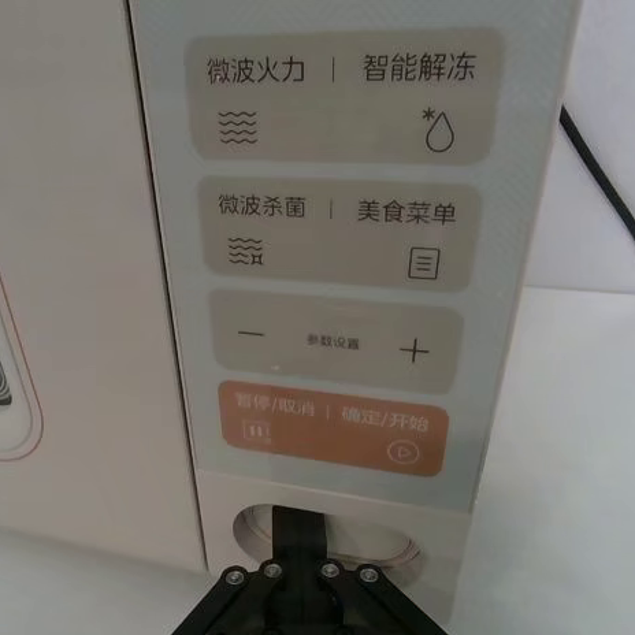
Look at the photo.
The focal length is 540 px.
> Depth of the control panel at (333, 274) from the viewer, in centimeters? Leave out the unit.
12
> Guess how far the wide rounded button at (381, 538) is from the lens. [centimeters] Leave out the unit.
16
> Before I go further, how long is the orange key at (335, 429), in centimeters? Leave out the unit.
6
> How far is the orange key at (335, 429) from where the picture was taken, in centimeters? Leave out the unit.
14
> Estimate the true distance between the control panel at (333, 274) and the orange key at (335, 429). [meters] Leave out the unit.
0.04
